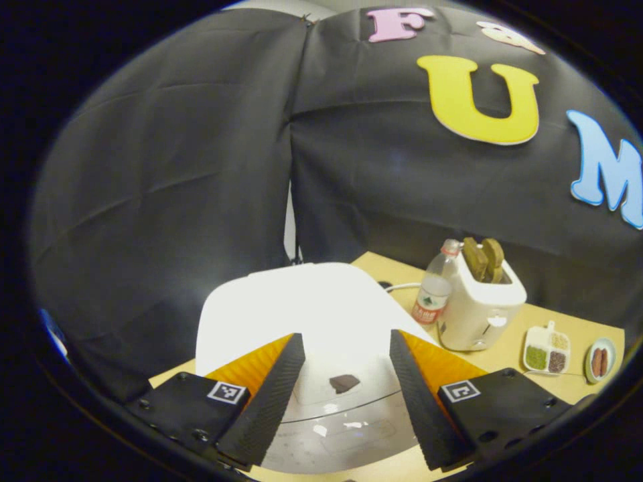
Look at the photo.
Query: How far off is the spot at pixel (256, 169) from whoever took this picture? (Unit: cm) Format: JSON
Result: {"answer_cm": 64.6}
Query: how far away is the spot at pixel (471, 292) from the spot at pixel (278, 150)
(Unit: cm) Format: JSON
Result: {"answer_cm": 72.3}
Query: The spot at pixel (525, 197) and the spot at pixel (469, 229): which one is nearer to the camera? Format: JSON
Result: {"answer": "spot at pixel (525, 197)"}
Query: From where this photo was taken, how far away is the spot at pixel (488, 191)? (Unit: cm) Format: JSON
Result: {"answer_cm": 40.5}
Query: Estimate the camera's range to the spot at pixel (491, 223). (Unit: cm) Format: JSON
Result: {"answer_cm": 43.1}
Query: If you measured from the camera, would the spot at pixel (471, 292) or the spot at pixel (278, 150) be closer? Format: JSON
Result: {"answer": "spot at pixel (471, 292)"}
